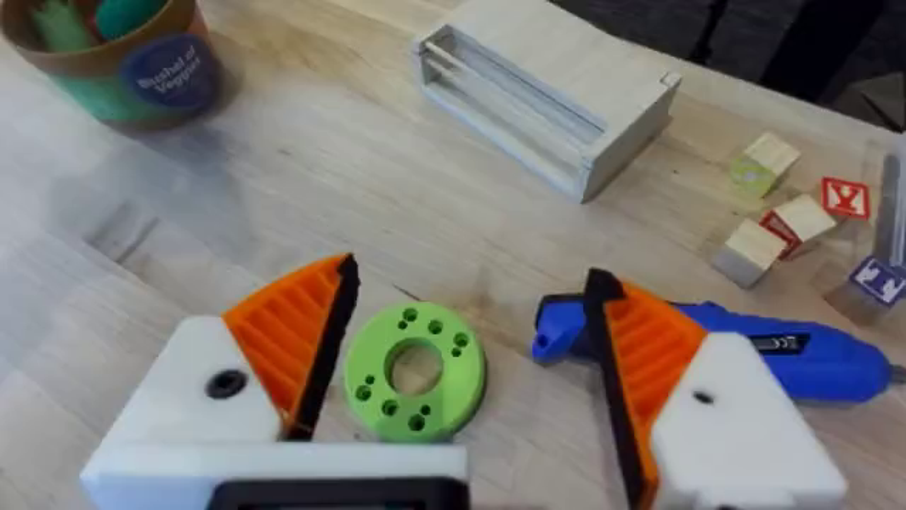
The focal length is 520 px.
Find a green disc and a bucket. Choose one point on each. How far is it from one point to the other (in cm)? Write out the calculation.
Green disc: pixel (411, 418), depth ≈ 31.1 cm
Bucket: pixel (143, 80), depth ≈ 40.0 cm
Offset in the image plane ≈ 31.7 cm
Depth offset = 40.0 - 31.1 = 8.9 cm
Distance = sqrt(offset in the image plane^2 + depth offset^2) = sqrt(31.7^2 + 8.9^2) = 32.9 cm
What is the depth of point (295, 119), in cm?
45.6
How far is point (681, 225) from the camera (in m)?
0.386
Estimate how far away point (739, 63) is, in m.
1.686
